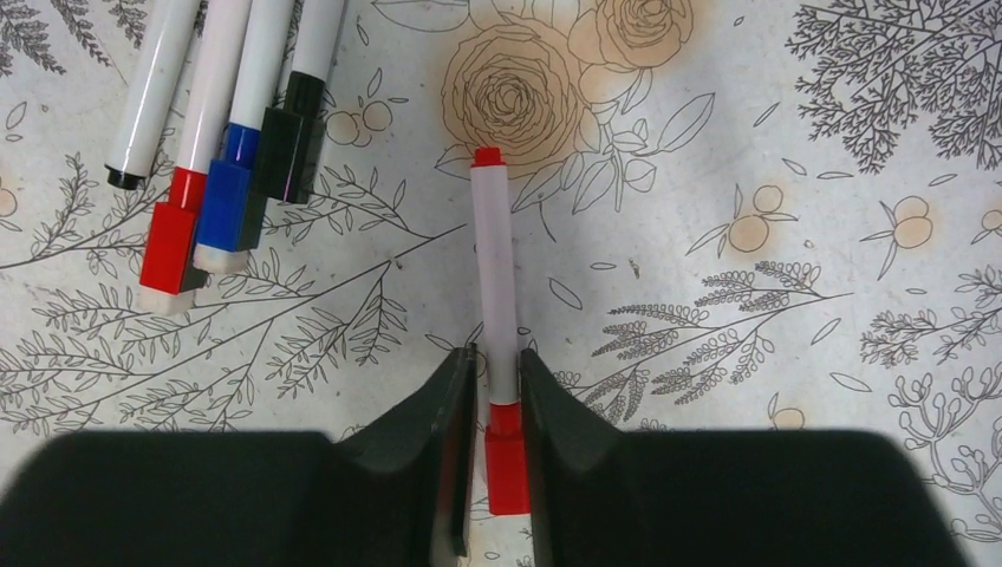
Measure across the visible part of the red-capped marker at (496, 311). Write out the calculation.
Actual size: about 10.6 cm
Opposite edges: (486, 147), (509, 514)
Size in the image = sqrt((509 - 486)^2 + (514 - 147)^2) = 368 px
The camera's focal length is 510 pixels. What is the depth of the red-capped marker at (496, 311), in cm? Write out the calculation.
Distance from the camera = focal length * actual size / size in the image = 510 * 10.6 / 368 = 14.7 cm
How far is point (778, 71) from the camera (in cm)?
13.8
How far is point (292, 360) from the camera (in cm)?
15.3
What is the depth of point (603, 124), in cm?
14.1
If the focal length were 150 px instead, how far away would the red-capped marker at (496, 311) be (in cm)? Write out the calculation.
Distance from the camera = focal length * actual size / size in the image = 150 * 10.6 / 368 = 4.3 cm
